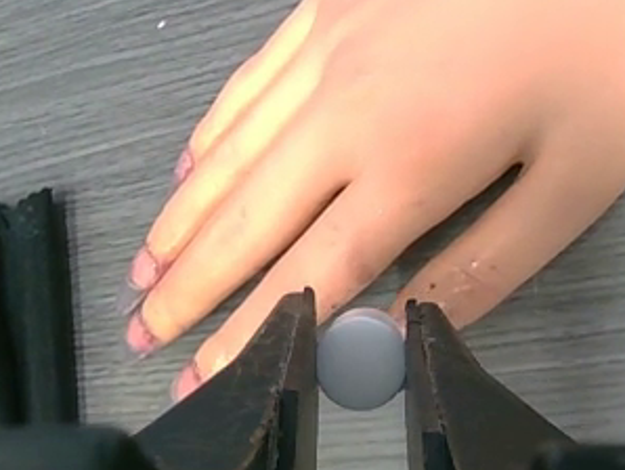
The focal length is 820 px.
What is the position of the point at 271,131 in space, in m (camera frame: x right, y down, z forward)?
(-0.009, -0.024, 0.190)

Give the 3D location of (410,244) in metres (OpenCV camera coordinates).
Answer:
(0.021, 0.002, 0.178)

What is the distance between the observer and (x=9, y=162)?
25.6cm

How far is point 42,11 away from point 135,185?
6.7cm

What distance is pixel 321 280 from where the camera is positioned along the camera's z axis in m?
0.179

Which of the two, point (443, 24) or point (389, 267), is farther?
point (389, 267)

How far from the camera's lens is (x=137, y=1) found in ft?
0.787

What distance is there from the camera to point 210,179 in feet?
0.662

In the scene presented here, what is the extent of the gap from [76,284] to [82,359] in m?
0.021

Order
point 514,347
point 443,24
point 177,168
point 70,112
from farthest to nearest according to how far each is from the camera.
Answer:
1. point 70,112
2. point 177,168
3. point 514,347
4. point 443,24

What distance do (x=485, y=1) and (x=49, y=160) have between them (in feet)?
0.479

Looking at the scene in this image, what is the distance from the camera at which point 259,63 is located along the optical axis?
7.89 inches

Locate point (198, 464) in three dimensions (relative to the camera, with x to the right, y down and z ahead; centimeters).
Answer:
(-1.0, 2.1, 7.7)

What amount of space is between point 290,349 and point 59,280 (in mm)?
137

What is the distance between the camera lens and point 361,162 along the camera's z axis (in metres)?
0.171

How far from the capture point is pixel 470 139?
6.30 inches

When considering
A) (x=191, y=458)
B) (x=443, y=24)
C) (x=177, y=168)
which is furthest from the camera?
(x=177, y=168)

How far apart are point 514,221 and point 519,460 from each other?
0.094m

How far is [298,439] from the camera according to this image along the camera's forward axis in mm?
85

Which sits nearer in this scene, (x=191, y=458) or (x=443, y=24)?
(x=191, y=458)

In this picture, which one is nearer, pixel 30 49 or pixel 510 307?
pixel 510 307

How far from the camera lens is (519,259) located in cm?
16.7

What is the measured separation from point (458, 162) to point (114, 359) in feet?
0.388
